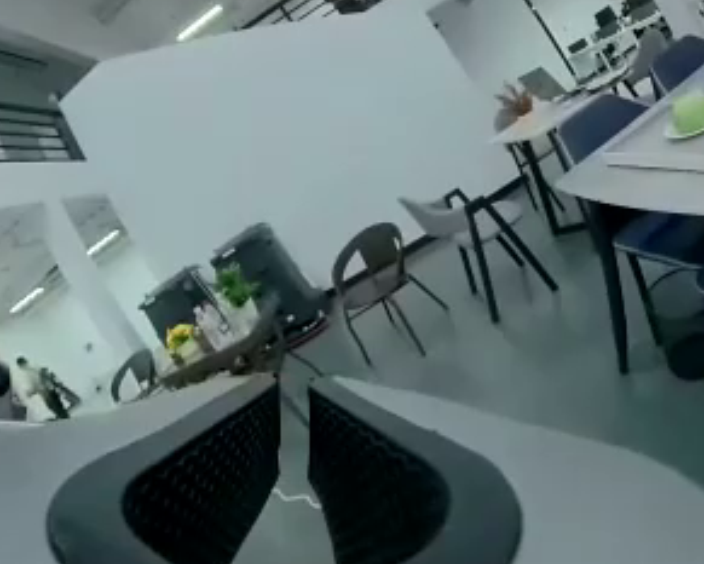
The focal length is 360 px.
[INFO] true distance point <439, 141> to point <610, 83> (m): 2.0
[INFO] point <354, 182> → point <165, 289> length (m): 2.0
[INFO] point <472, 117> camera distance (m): 3.3
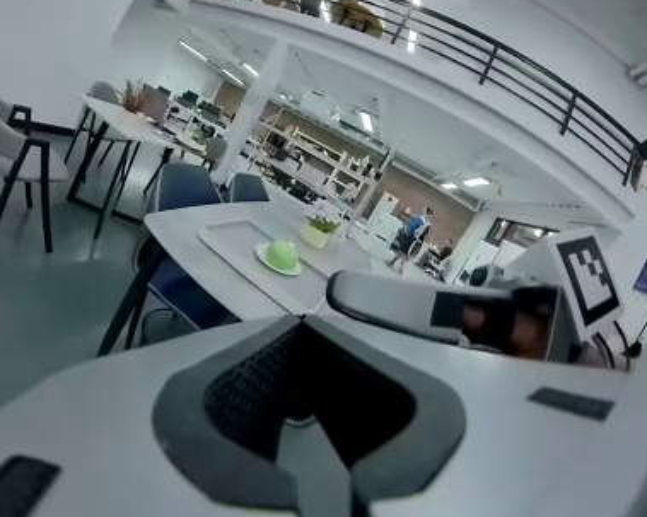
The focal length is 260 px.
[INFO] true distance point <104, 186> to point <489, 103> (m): 4.2
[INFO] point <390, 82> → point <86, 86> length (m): 3.6
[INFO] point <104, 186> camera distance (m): 1.8
